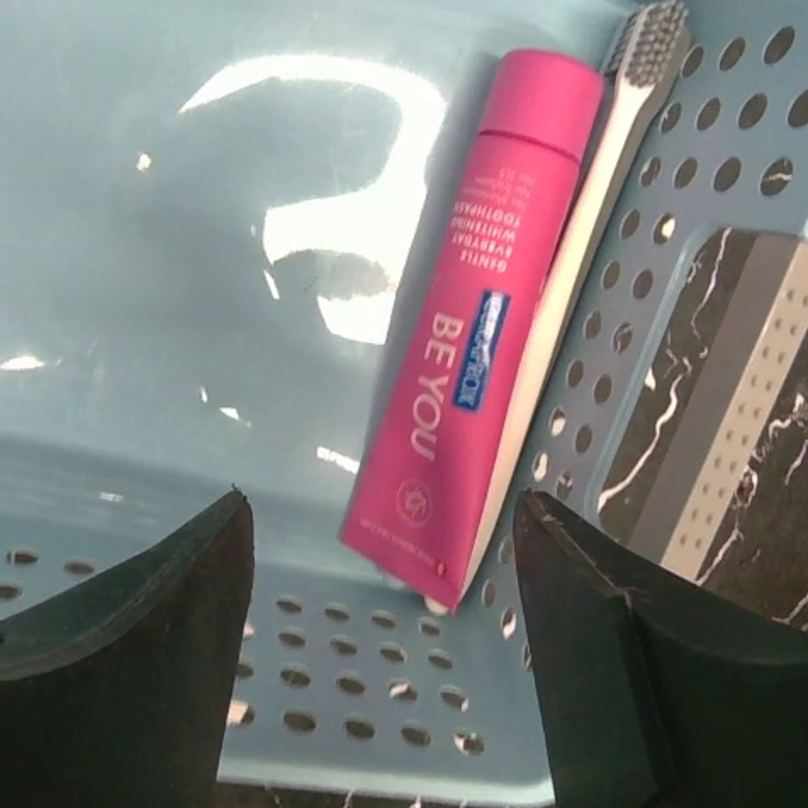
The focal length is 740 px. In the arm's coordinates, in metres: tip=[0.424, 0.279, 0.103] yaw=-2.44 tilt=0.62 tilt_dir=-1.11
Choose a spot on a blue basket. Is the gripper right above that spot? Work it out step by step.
Blue basket: pixel (46, 218)
Where the gripper would land: (340, 403)
Gap right in the picture ≈ -0.077 m
Gap up in the picture ≈ 0.055 m
Picture right, in the arm's axes = (cos(yaw), sin(yaw)) = (cos(-2.44), sin(-2.44)) = (-0.764, -0.645)
Picture up, in the arm's axes = (-sin(yaw), cos(yaw)) = (0.645, -0.764)
Move = gap right × picture right + gap up × picture up = -0.077 × (-0.764, -0.645) + 0.055 × (0.645, -0.764) = (0.094, 0.008) m
Target = tip + move = (0.424, 0.279) + (0.094, 0.008) = (0.518, 0.287) m
Distance to move = √(0.094² + 0.008²) = 0.094 m
Lined up (within 0.02 m)? 0.094 ≥ 0.02, so no
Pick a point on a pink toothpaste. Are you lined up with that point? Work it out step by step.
Pink toothpaste: pixel (416, 510)
Where the gripper would land: (340, 403)
Gap right in the picture ≈ 0.019 m
Gap up in the picture ≈ -0.028 m
Picture right, in the arm's axes = (cos(yaw), sin(yaw)) = (cos(-2.44), sin(-2.44)) = (-0.764, -0.645)
Picture up, in the arm's axes = (-sin(yaw), cos(yaw)) = (0.645, -0.764)
Move = gap right × picture right + gap up × picture up = 0.019 × (-0.764, -0.645) + (-0.028) × (0.645, -0.764) = (-0.033, 0.009) m
Target = tip + move = (0.424, 0.279) + (-0.033, 0.009) = (0.391, 0.288) m
Distance to move = √((-0.033)² + 0.009²) = 0.034 m
Lined up (within 0.02 m)? 0.034 ≥ 0.02, so no
